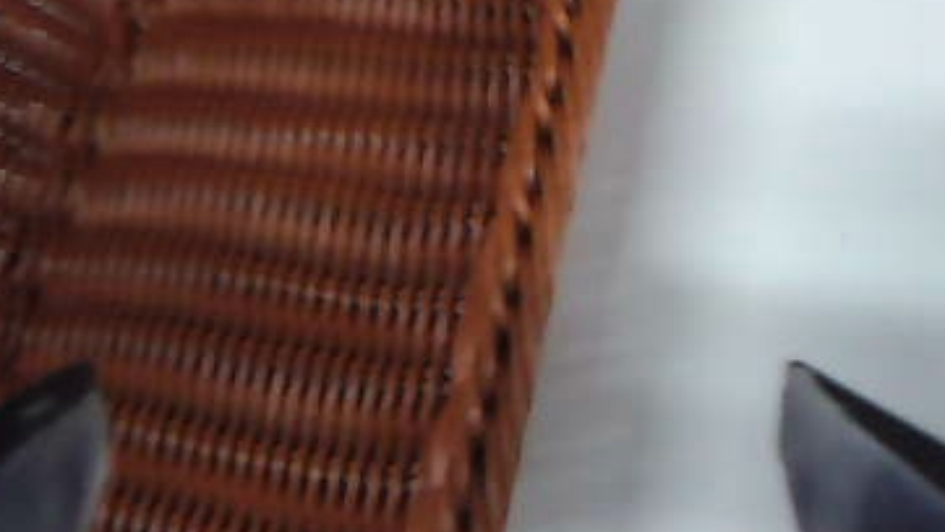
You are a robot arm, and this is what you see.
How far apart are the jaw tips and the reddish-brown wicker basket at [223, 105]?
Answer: Close to 0.236 metres.
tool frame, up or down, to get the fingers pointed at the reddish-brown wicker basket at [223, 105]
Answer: Move the gripper down.
